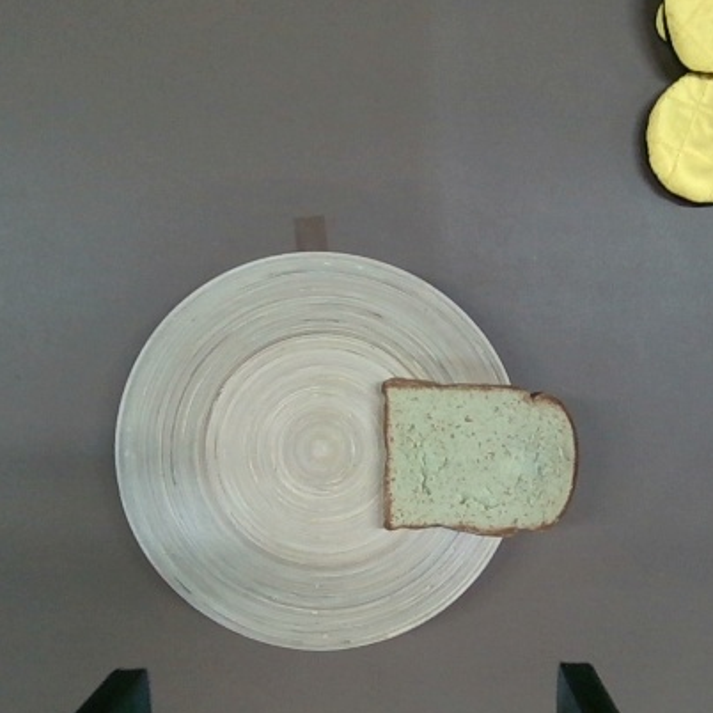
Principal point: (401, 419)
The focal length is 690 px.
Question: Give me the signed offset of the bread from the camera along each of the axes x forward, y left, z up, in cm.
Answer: (50.5, -5.8, -3.3)

